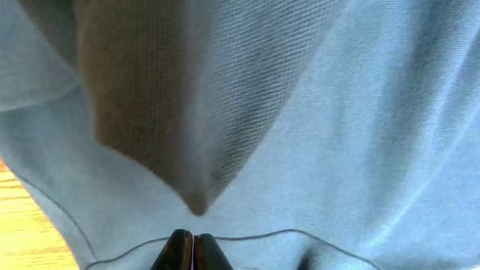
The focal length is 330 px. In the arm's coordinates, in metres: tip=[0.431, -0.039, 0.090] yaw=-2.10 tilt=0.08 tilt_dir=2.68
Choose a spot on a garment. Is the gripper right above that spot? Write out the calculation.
Garment: pixel (253, 93)
Where the gripper would land: (192, 179)
Gap right in the picture ≈ 0.022 m
Gap up in the picture ≈ 0.027 m
Picture right, in the arm's axes = (cos(yaw), sin(yaw)) = (cos(-2.10), sin(-2.10)) = (-0.505, -0.863)
Picture up, in the arm's axes = (-sin(yaw), cos(yaw)) = (0.863, -0.505)
Move = gap right × picture right + gap up × picture up = 0.022 × (-0.505, -0.863) + 0.027 × (0.863, -0.505) = (0.012, -0.033) m
New position = tip + move = (0.431, -0.039) + (0.012, -0.033) = (0.443, -0.072) m
Distance to move = √(0.012² + (-0.033)²) = 0.035 m
Lined up (within 0.02 m)? 0.035 ≥ 0.02, so no
